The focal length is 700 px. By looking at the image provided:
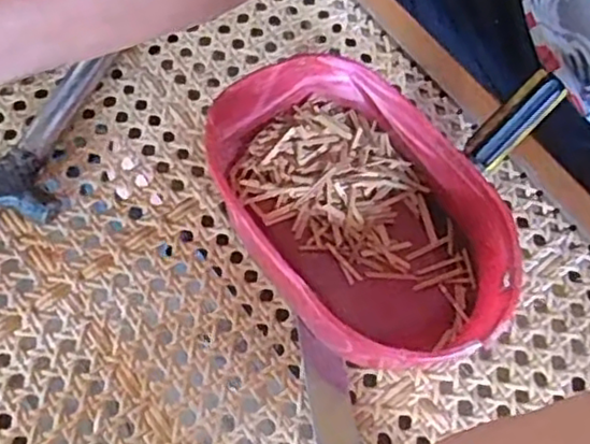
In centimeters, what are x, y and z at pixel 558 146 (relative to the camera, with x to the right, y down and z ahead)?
(18.6, -5.3, 48.3)

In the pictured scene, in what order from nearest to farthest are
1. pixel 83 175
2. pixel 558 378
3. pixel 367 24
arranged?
pixel 558 378 → pixel 83 175 → pixel 367 24

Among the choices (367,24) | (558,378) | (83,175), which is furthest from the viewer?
(367,24)

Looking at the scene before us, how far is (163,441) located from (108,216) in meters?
0.14

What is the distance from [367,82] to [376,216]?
7.9 centimetres

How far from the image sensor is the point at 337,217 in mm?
409

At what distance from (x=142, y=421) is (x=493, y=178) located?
0.26 metres

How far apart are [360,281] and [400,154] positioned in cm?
8.3

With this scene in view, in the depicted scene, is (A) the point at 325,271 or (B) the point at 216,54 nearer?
(A) the point at 325,271

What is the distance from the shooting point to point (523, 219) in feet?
1.42

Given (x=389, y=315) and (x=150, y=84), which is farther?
(x=150, y=84)

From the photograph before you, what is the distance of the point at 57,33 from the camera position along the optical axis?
0.35m

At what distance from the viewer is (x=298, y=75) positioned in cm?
41.2

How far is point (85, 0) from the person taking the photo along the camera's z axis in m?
0.34

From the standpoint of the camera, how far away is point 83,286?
406 millimetres

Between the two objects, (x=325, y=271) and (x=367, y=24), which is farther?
(x=367, y=24)

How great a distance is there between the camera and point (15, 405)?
37.9cm

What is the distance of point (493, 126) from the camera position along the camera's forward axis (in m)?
0.41

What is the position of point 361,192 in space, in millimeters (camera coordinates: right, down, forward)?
(40, -17, 416)

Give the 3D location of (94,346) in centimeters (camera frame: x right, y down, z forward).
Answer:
(-11.2, 6.9, 39.2)

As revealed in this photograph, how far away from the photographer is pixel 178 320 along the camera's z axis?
40.0 cm

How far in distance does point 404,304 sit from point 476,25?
0.25 meters

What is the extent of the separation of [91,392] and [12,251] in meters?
0.10
